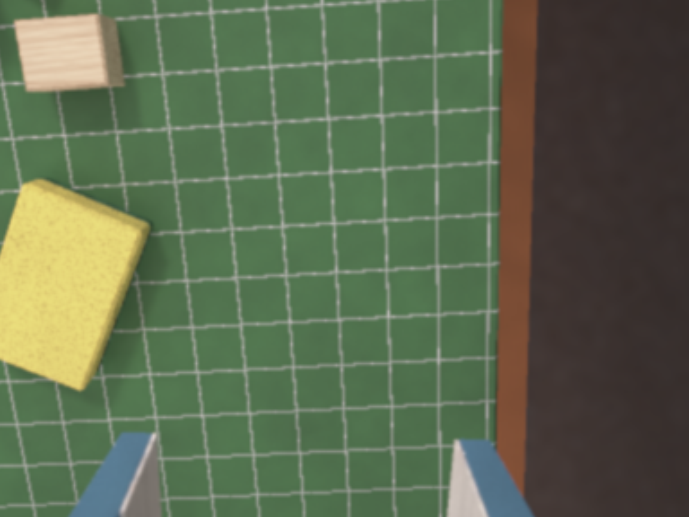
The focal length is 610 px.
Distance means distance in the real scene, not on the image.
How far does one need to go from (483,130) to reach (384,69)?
0.059 m

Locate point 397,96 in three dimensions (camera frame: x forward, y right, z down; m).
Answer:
(0.306, 0.026, -0.082)

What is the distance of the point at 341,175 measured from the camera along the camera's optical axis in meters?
0.316

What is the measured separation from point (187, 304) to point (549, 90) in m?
0.835

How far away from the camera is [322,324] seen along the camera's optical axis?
0.338m

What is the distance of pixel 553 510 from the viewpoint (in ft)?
3.640

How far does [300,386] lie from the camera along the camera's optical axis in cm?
34.8

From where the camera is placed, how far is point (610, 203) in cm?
81.3

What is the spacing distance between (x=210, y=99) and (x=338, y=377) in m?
0.167

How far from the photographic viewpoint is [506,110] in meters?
1.069

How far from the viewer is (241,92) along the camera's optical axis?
0.992 feet

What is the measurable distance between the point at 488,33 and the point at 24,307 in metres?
0.270

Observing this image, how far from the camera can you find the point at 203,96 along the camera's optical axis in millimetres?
302

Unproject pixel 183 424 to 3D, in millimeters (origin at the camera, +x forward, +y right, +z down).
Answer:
(351, -93, 96)
